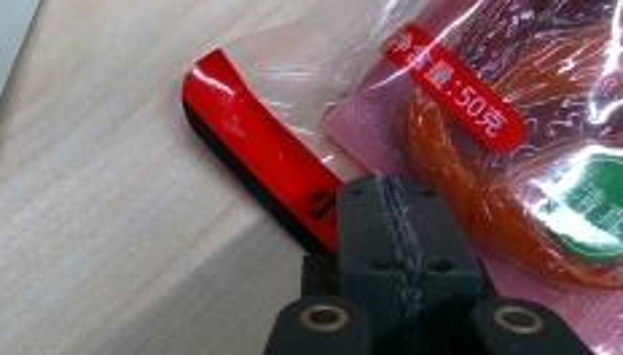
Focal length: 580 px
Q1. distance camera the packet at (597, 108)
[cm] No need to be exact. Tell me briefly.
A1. Estimated at 8 cm.

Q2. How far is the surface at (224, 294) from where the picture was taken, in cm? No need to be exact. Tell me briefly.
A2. I'd estimate 11 cm.

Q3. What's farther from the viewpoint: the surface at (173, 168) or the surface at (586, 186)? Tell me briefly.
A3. The surface at (173, 168) lies farther out.

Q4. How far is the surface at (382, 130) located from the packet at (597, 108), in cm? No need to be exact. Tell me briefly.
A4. About 5 cm apart.

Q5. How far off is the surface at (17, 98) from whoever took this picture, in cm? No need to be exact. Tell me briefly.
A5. The depth is 12 cm.

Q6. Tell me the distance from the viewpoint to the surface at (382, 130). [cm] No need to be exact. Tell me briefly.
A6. Estimated at 12 cm.

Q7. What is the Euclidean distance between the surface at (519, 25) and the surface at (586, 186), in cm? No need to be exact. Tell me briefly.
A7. That's roughly 3 cm.

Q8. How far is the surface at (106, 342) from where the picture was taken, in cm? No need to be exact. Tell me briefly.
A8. The camera is 10 cm from the surface at (106, 342).

